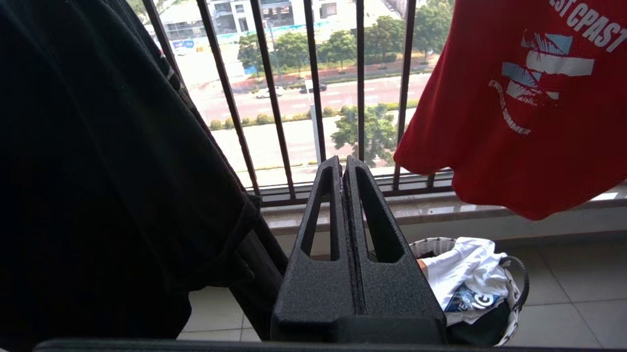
depth of the spot at 304,170
I need it in mm. Use a full sentence.
As far as I can tell, the spot at 304,170 is 1197 mm from the camera.
What's the camera depth reading for the spot at 301,157, in mm? Use a full sentence.
From the lens, the spot at 301,157 is about 1158 mm away.
How much extra depth does the spot at 590,216 have over the spot at 445,15, in mm? Use a full sentence.
Along the viewing axis, the spot at 590,216 lies beyond the spot at 445,15 by 377 mm.
